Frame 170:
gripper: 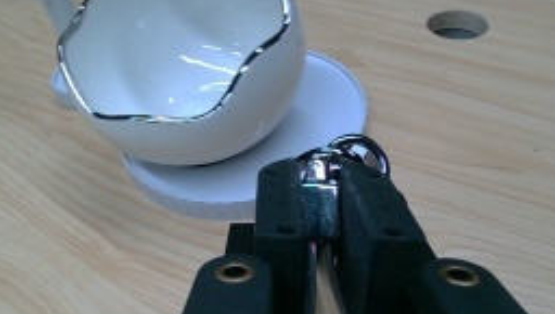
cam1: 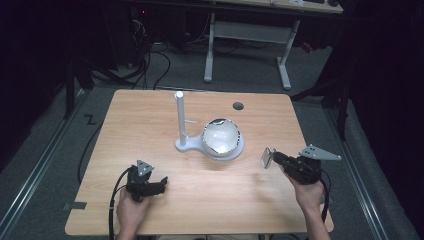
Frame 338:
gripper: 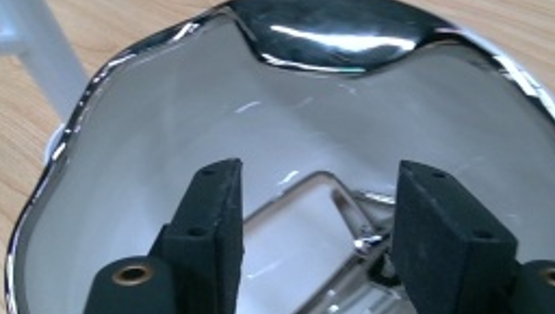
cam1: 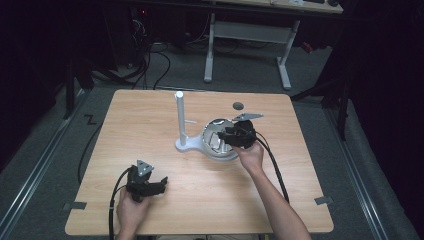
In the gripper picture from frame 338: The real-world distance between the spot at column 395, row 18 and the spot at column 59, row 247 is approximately 4 inches.
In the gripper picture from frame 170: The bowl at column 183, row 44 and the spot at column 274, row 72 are 4 inches apart.
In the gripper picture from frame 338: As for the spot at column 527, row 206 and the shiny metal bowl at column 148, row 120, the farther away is the shiny metal bowl at column 148, row 120.
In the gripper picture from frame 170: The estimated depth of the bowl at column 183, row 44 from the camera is 13 inches.
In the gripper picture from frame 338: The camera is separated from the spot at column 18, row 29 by 7 inches.
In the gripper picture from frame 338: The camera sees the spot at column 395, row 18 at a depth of 4 inches.
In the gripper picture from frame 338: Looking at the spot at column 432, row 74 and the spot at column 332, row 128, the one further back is the spot at column 332, row 128.
